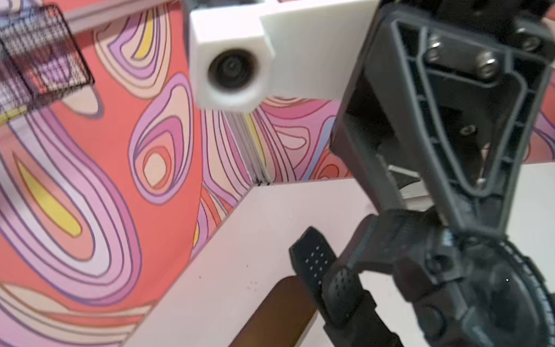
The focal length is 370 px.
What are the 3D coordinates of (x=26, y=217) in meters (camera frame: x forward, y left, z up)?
(0.560, 0.387, -0.065)

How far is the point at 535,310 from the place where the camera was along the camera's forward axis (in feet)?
0.338

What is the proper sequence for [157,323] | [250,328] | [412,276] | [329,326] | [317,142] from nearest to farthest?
[412,276], [329,326], [250,328], [157,323], [317,142]

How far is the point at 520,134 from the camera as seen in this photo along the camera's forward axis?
12.9 centimetres

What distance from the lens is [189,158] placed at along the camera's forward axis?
83.3cm

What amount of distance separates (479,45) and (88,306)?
66.1 cm

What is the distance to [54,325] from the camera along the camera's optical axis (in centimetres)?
55.8

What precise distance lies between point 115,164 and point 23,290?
0.822 ft

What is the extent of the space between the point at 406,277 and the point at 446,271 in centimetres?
1.1

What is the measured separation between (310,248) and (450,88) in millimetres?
78

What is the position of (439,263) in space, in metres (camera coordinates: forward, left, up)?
(0.102, -0.046, -0.024)

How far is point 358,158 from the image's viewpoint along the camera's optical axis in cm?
15.4

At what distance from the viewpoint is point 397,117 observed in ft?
0.432

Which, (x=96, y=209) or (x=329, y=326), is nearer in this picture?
(x=329, y=326)

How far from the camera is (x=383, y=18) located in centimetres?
14.1

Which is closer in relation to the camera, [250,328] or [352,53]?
[352,53]

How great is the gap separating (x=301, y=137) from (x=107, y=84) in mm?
435

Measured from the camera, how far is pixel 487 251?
0.110 meters

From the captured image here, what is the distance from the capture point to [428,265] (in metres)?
0.100

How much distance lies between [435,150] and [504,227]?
30 mm

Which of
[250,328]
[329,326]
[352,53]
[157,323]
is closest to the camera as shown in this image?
[329,326]

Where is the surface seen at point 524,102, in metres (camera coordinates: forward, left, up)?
(0.138, -0.092, 0.024)

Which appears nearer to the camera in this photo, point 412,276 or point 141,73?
point 412,276
